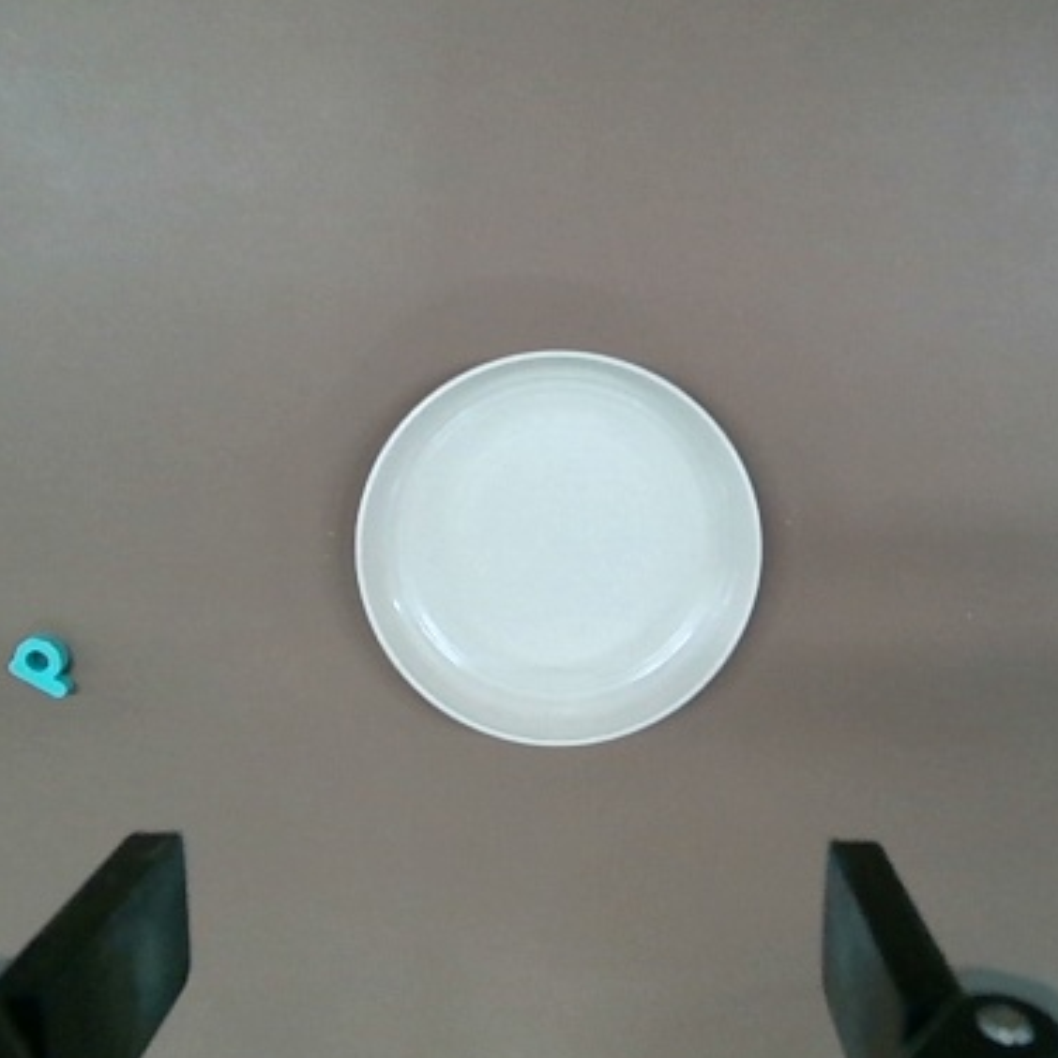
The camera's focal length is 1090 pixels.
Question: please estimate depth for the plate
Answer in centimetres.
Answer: Looks like 55.0 centimetres.

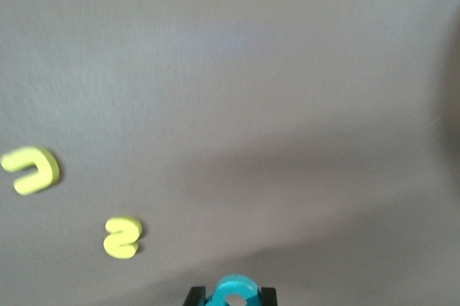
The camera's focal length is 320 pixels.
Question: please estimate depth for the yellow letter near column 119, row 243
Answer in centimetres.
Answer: Looks like 18.9 centimetres.

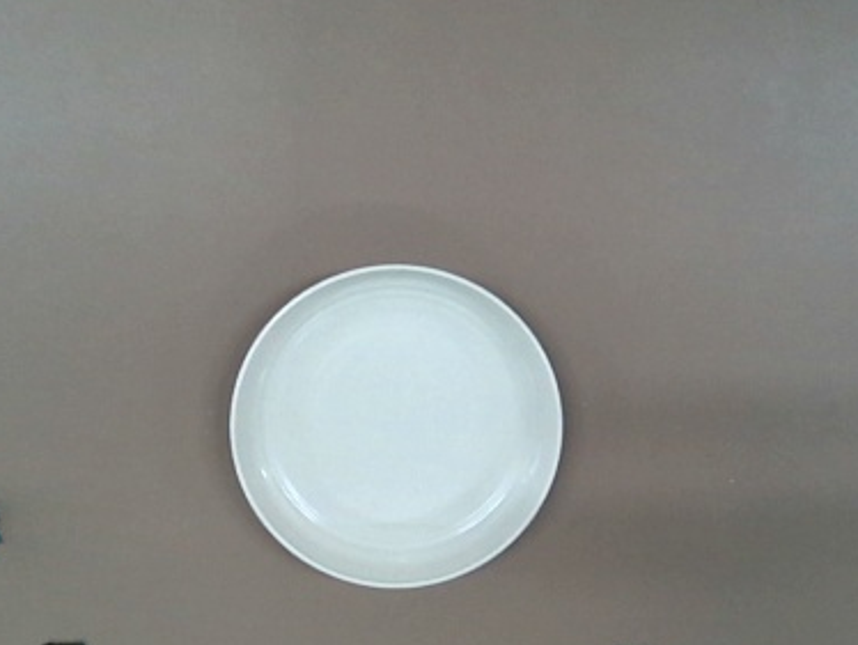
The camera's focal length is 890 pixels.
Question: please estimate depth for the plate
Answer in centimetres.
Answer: Looks like 54.8 centimetres.

